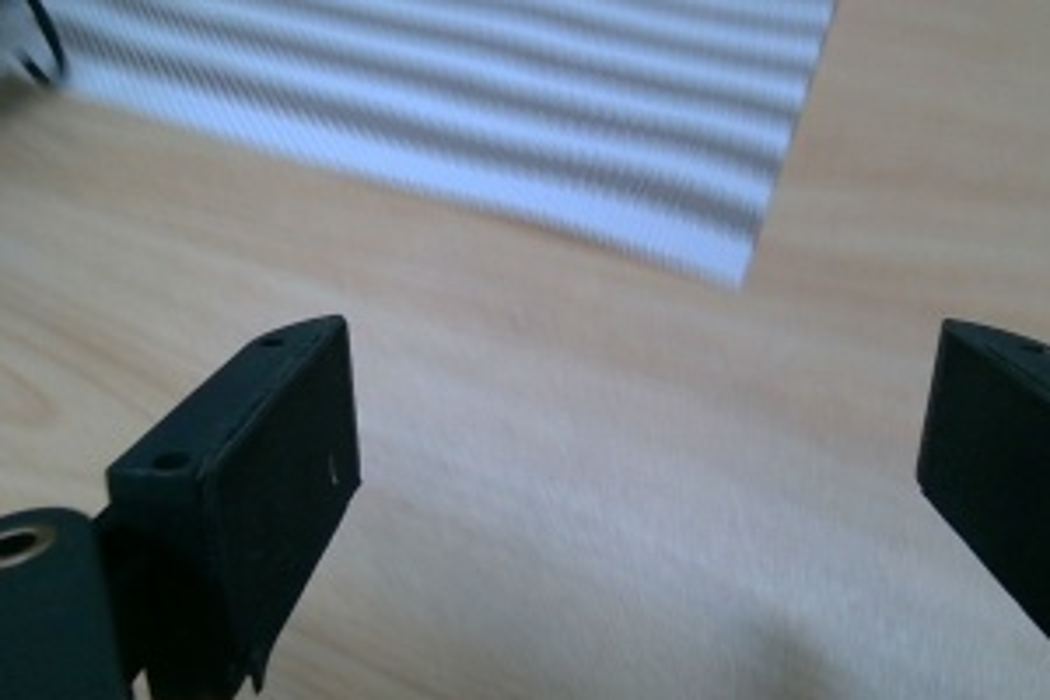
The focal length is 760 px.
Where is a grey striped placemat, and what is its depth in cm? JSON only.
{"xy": [530, 54], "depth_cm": 22.5}
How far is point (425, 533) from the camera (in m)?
0.131
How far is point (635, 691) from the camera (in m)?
0.116
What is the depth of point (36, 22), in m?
0.203
